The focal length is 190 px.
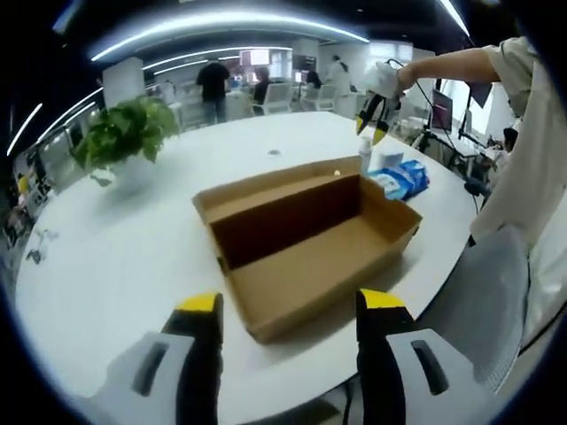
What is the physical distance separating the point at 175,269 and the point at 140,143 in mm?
334

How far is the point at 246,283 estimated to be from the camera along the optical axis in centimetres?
26.1

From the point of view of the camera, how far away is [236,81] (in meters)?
2.800

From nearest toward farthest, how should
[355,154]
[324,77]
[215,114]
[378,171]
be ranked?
[378,171], [355,154], [215,114], [324,77]

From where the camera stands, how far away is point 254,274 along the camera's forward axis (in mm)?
275

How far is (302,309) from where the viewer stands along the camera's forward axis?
166mm

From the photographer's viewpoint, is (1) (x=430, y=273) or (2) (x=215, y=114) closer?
(1) (x=430, y=273)

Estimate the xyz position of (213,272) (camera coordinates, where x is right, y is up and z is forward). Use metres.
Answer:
(-0.124, -0.099, 0.275)

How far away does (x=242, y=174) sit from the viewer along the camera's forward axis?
501 millimetres

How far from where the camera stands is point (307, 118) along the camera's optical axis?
1037mm

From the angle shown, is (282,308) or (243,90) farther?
(243,90)

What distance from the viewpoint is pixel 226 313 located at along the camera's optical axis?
224 mm

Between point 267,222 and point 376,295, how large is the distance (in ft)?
0.686

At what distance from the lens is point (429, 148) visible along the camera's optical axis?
0.915m

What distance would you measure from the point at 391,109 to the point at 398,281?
1.160 ft

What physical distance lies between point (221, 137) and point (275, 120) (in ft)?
1.171

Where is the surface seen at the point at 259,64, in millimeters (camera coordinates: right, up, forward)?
(-559, 2636, 2571)
